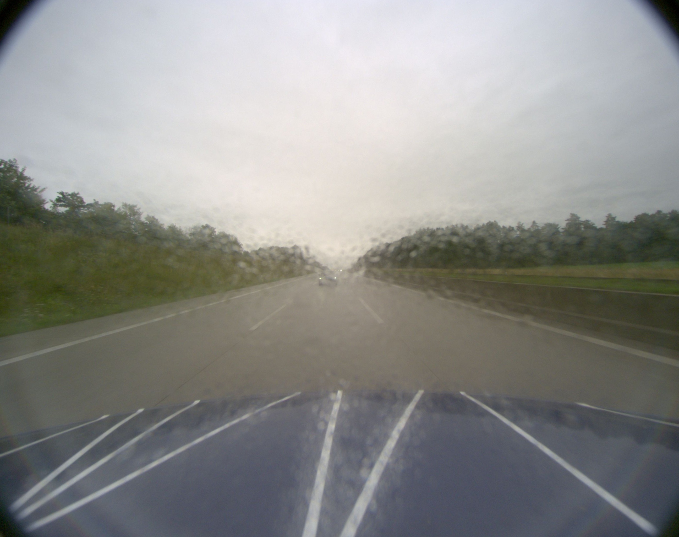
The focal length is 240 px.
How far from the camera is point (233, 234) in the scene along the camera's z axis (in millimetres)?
57724

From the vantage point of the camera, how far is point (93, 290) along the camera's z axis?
44.1ft

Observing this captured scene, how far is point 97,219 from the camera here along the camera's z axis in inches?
984

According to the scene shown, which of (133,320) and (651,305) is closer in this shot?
(651,305)

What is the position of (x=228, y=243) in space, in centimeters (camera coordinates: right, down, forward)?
(-2518, -616, 5360)

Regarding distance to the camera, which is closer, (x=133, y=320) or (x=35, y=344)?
(x=35, y=344)

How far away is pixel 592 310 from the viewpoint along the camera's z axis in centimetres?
526

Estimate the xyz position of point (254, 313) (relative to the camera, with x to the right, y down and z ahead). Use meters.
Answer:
(-3.46, 1.69, 9.58)

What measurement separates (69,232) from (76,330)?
19337 mm

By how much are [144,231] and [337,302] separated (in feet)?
109

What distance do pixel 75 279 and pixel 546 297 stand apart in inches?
888

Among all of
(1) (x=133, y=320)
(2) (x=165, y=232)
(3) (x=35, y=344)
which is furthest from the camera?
(2) (x=165, y=232)

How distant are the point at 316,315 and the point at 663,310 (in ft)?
26.4

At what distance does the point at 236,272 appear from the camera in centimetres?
3461

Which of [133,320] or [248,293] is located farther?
[248,293]

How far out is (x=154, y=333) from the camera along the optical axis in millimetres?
6759

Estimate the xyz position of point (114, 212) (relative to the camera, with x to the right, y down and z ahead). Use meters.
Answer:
(-24.82, -6.45, 26.16)

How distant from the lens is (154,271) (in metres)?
20.9

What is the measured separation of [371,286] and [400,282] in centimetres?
270

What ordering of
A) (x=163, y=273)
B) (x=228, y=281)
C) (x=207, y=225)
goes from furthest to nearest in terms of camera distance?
1. (x=207, y=225)
2. (x=228, y=281)
3. (x=163, y=273)

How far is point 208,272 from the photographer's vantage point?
2774 cm

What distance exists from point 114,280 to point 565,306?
23.0 meters

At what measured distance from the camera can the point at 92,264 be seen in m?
16.4
